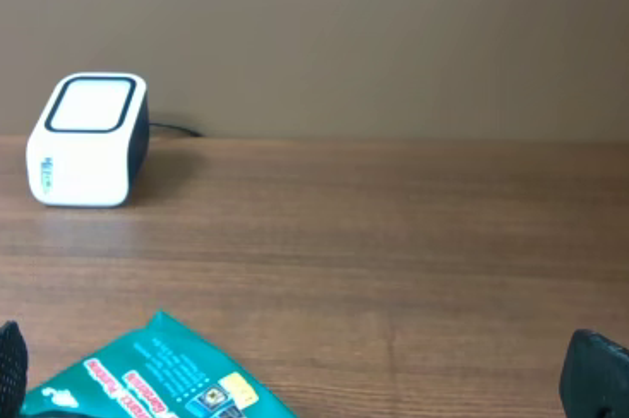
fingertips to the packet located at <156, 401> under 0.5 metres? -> yes
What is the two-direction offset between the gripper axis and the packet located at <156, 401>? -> 0.071 metres left, 0.162 metres down
